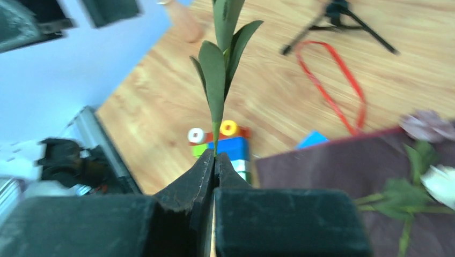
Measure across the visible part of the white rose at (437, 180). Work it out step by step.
Real size: about 4.0 cm
Endpoints: (437, 166), (437, 201)
Size in the image = 201 - 166 = 35 px
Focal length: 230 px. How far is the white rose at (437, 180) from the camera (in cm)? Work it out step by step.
Distance = focal length * real size / size in the image = 230 * 4.0 / 35 = 26.3 cm
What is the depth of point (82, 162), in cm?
48.1
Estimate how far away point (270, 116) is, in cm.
42.7
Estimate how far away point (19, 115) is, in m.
0.650
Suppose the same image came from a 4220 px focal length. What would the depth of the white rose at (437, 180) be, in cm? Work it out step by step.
Distance = focal length * real size / size in the image = 4220 * 4.0 / 35 = 482.3 cm
